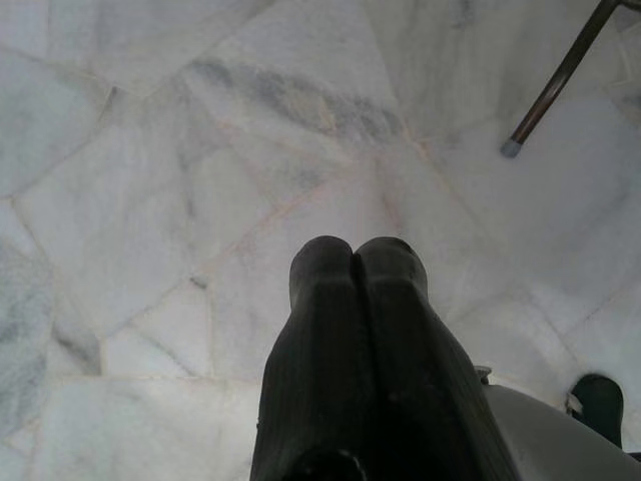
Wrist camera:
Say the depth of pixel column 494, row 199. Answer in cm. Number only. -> 62.6
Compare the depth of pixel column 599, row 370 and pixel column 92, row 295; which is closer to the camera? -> pixel column 599, row 370
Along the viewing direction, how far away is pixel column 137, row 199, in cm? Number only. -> 69.2
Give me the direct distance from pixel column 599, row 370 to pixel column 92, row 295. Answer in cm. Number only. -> 81.1
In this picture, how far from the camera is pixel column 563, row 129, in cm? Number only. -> 62.3
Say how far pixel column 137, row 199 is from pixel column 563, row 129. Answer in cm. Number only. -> 70.1
